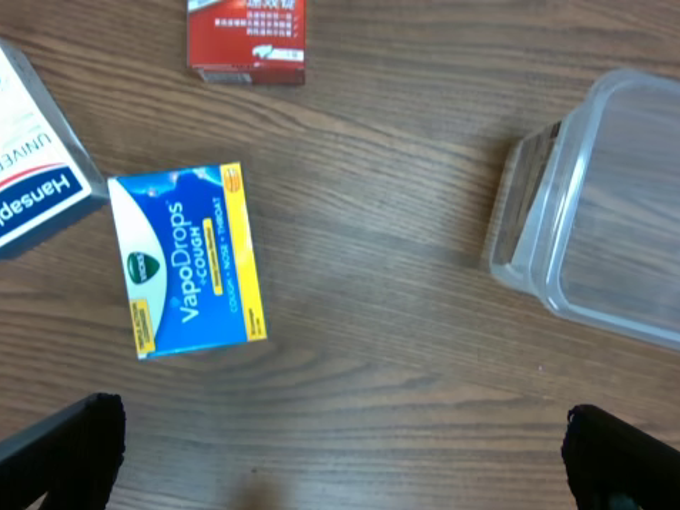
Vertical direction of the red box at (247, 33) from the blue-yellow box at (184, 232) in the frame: up
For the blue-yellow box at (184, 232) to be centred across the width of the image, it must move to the right.
